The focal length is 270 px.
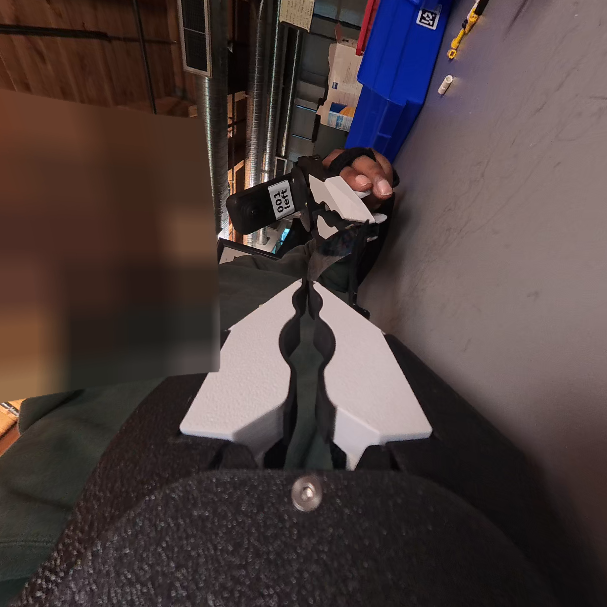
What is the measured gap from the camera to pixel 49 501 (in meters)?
0.241

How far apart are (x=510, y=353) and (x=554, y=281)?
0.092 feet

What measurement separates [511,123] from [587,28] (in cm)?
3.8

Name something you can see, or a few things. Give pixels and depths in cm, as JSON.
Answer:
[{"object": "strip", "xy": [329, 253], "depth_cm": 18.7}]

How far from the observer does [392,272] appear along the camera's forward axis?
0.290 meters

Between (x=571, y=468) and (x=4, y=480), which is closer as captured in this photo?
(x=571, y=468)

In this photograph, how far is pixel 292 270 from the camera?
0.536 m

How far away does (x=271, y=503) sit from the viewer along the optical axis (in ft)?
0.157

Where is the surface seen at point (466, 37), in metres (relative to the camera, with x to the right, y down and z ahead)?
(0.170, -0.277, 0.276)

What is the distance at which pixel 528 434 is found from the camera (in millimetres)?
80

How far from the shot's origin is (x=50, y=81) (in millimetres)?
2314

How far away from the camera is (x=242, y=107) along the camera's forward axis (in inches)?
196.53

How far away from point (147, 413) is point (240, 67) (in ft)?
19.560

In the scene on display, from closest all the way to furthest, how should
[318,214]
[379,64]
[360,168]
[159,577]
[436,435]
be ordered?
[159,577] → [436,435] → [360,168] → [318,214] → [379,64]

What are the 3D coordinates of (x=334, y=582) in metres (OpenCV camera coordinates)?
(0.005, 0.041, 0.039)

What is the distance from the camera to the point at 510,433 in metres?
0.087

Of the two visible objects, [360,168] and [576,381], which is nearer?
[576,381]

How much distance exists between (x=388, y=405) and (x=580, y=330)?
0.060 m
